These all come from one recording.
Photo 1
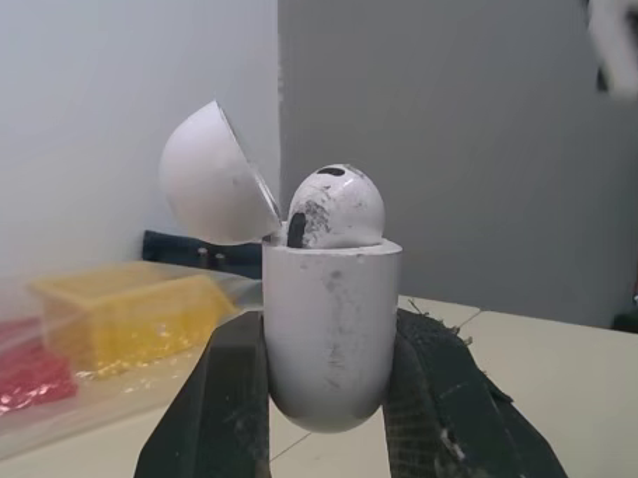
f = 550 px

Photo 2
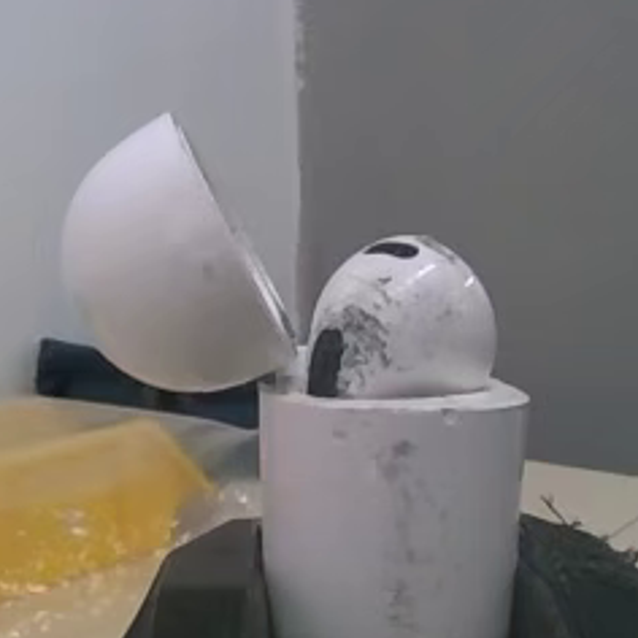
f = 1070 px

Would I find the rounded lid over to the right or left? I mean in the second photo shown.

Left

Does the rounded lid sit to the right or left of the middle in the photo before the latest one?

Left

